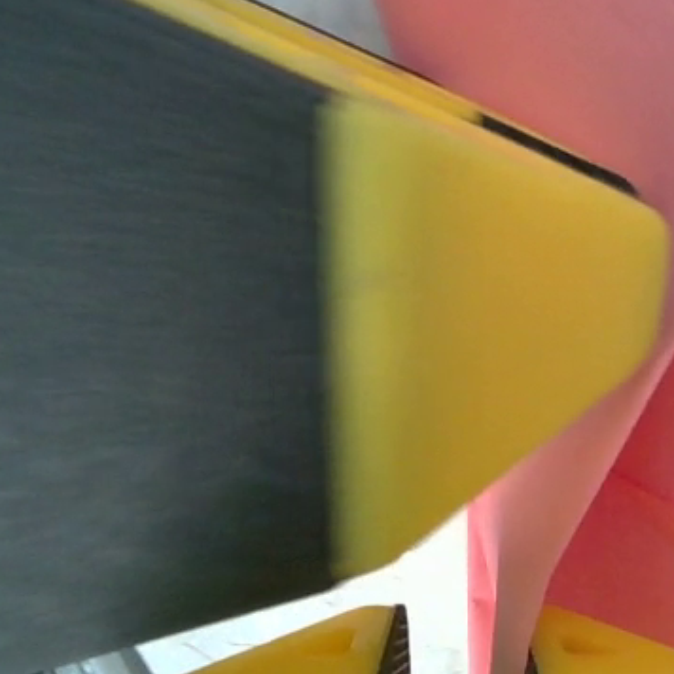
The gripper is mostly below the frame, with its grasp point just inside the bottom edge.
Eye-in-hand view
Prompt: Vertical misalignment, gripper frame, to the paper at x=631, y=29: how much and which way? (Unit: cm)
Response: Up 6.9 cm.

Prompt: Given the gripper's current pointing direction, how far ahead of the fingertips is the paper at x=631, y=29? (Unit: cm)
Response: 3.3 cm.

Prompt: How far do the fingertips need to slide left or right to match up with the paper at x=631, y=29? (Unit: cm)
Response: Right 2.2 cm.

